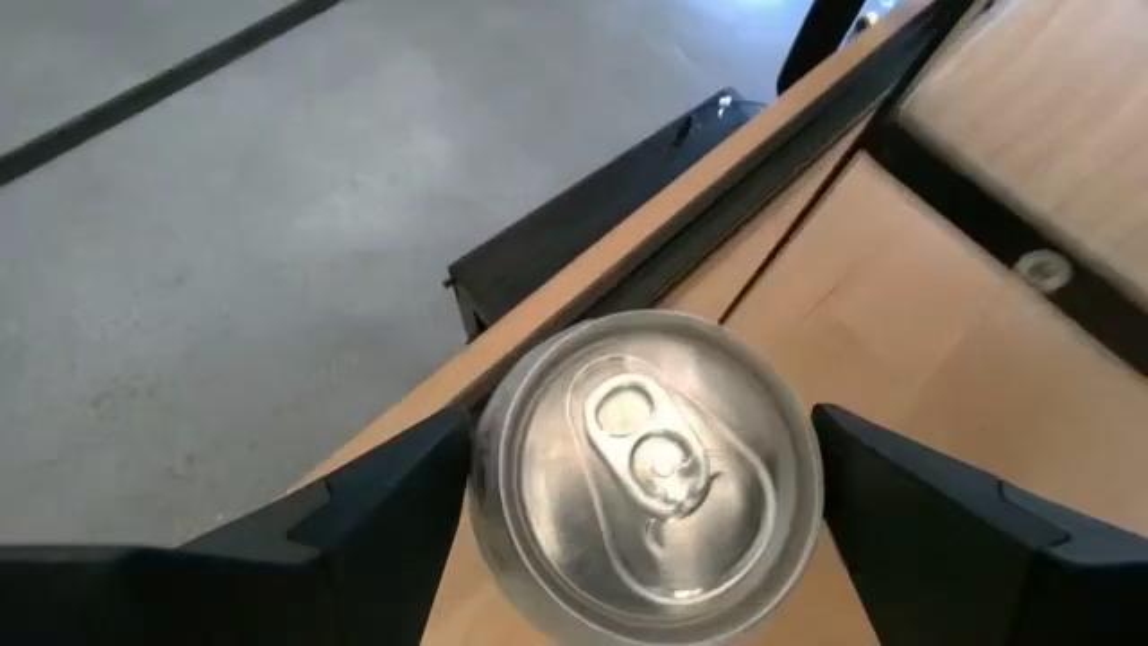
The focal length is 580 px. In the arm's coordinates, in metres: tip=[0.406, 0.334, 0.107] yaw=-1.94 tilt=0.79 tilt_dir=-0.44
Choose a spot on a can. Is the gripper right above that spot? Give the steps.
Can: pixel (648, 472)
Where the gripper would land: (632, 430)
Gap right in the picture ≈ 0.001 m
Gap up in the picture ≈ -0.010 m
Picture right, in the arm's axes = (cos(yaw), sin(yaw)) = (cos(-1.94), sin(-1.94)) = (-0.361, -0.933)
Picture up, in the arm's axes = (-sin(yaw), cos(yaw)) = (0.933, -0.361)
Move = gap right × picture right + gap up × picture up = 0.001 × (-0.361, -0.933) + (-0.010) × (0.933, -0.361) = (-0.010, 0.003) m
Goal = tip + move = (0.406, 0.334) + (-0.010, 0.003) = (0.396, 0.337) m
Distance to move = √((-0.010)² + 0.003²) = 0.010 m
Lined up (within 0.02 m)? 0.010 < 0.02, so yes
